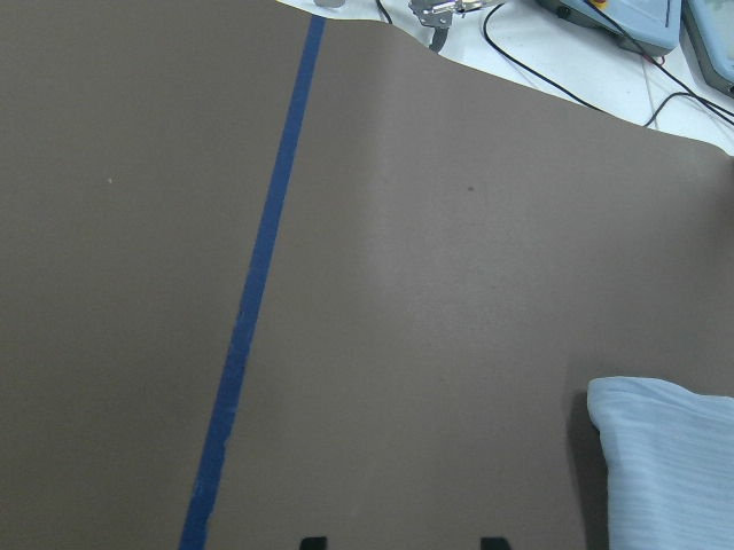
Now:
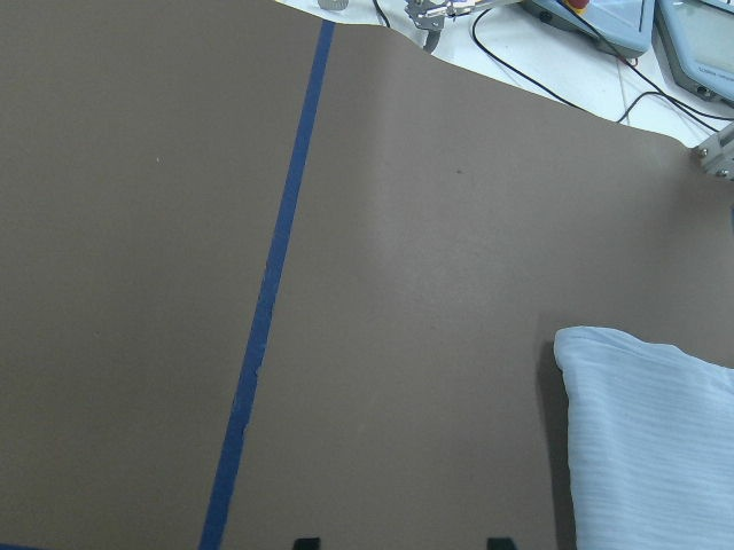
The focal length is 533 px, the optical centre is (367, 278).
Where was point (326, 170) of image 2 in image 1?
[312, 190]
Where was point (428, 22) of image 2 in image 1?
[434, 19]
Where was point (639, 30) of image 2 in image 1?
[666, 25]
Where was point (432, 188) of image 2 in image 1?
[440, 209]
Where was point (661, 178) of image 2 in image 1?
[703, 191]
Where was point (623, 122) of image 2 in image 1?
[651, 126]
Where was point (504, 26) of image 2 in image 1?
[517, 23]
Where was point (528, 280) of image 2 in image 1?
[554, 318]
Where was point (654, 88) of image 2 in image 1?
[683, 89]
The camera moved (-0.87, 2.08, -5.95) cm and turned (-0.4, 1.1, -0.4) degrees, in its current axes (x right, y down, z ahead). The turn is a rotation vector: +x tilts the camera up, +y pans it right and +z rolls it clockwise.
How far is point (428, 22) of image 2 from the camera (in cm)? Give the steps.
Same point in image 1: (434, 19)
Lens distortion: small
Corrected for the turn = (434, 19) rotated by (0.4, -1.1, 0.4) degrees = (426, 15)
Disparity in y = 15 − 22 = -7 px, too small to triangulate
Depth ≈ 60.2 cm
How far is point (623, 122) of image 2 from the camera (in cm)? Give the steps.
Same point in image 1: (651, 126)
Lens distortion: small
Corrected for the turn = (651, 126) rotated by (0.4, -1.1, 0.4) degrees = (640, 125)
Disparity in x = 640 − 623 = 17 px
Pixels from centre = 640 − 367 = 273 px
Depth = (focal length × move right − pixels from centre × move ahead) ÷ disparity = (533 × (-0.87) − 273 × (-5.95)) ÷ 17 = (-463.71 − (-1624.35)) ÷ 17 = 1160.64 ÷ 17 = 68.3 cm
